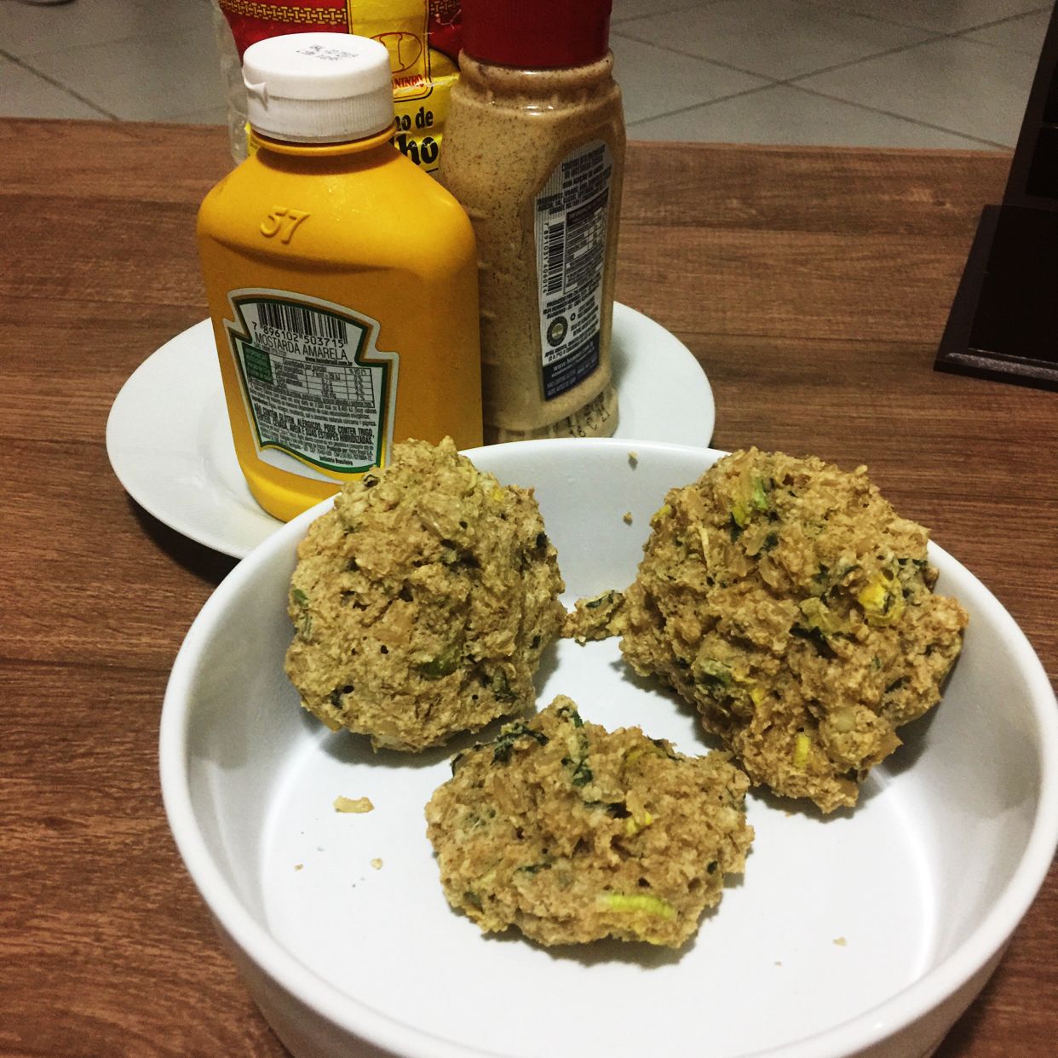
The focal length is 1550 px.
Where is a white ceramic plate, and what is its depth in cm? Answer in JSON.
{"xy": [213, 481], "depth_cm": 44.1}
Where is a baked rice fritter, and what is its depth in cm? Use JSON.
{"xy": [792, 620], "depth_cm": 35.7}
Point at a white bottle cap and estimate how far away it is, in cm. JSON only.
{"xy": [318, 87], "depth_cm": 36.2}
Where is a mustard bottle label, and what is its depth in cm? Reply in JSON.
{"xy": [572, 265], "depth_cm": 41.7}
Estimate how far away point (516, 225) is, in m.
0.400
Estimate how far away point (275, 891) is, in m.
0.347
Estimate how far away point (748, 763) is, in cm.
36.3
